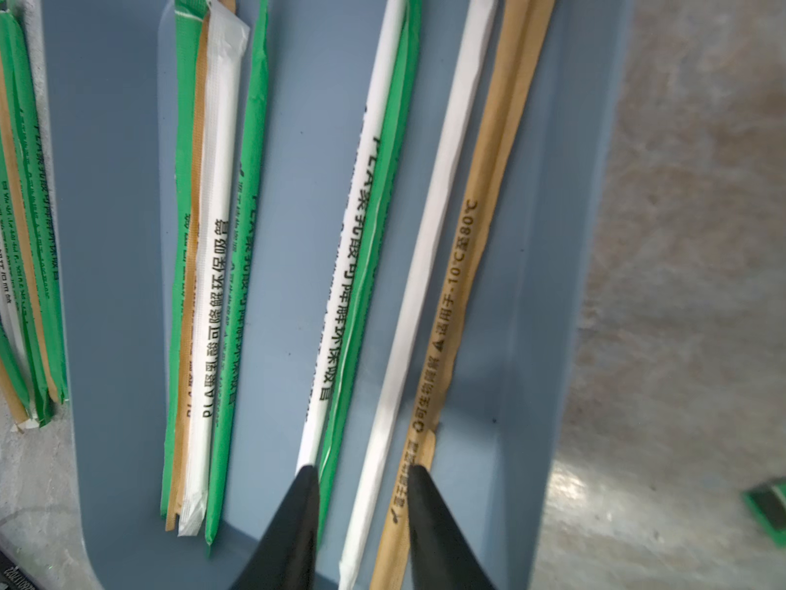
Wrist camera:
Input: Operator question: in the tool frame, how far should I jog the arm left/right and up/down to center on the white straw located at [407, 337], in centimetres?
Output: Move the gripper 1.2 centimetres right and 2.5 centimetres up.
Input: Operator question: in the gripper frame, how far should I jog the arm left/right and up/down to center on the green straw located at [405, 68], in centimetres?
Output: Shift 1.0 centimetres right and 10.1 centimetres up.
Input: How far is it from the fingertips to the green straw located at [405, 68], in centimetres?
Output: Approximately 11.8 centimetres.
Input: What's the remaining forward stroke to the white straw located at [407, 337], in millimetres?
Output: It's 33 millimetres.
